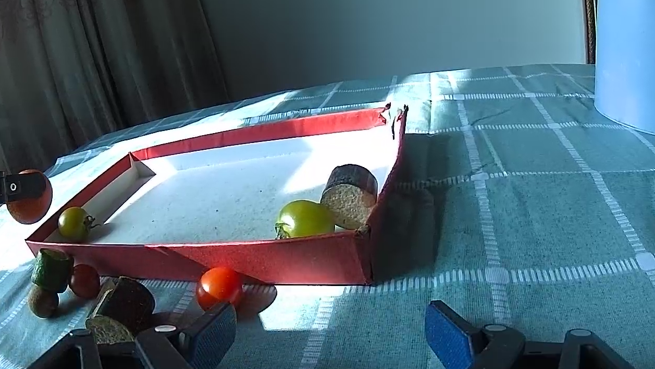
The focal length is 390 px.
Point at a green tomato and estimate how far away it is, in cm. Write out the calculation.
Location: (301, 218)
Opposite edges: (276, 221), (332, 215)
Apparent span = √((332 − 276)² + (221 − 215)²) = 56 px
Physical span ≈ 3.3 cm
Depth = focal length × physical span / apparent span = 390 × 3.3 / 56 = 23.0 cm
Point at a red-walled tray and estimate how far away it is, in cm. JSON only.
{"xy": [157, 194], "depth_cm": 37.1}
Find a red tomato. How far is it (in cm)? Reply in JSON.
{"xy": [220, 284], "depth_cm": 20.2}
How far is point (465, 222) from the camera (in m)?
0.232
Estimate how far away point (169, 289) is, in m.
0.238
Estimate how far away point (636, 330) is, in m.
0.131
